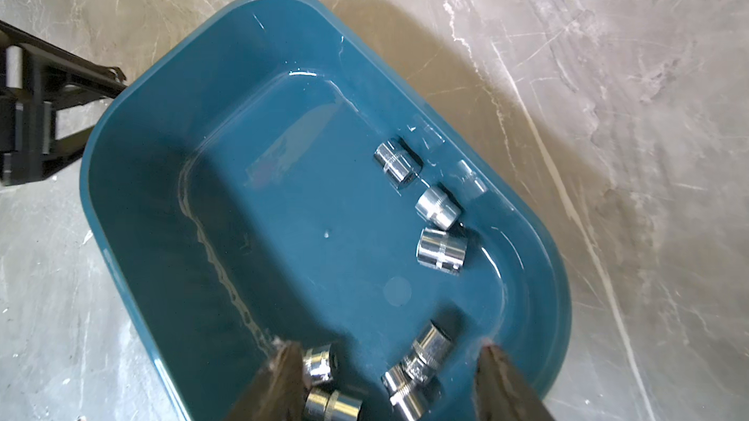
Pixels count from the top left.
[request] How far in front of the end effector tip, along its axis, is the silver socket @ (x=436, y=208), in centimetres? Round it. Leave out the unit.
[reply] 11
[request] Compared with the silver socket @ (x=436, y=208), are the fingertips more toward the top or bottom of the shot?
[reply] bottom
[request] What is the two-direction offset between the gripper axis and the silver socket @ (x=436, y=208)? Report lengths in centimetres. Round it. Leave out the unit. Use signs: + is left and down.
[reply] -3, 3
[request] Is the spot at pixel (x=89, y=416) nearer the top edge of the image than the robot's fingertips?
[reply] no
